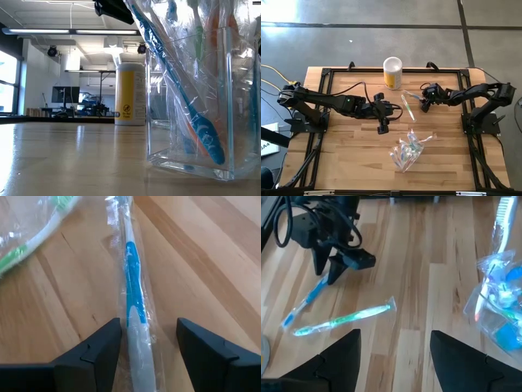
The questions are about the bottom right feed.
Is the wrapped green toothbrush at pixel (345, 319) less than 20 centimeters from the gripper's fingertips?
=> nope
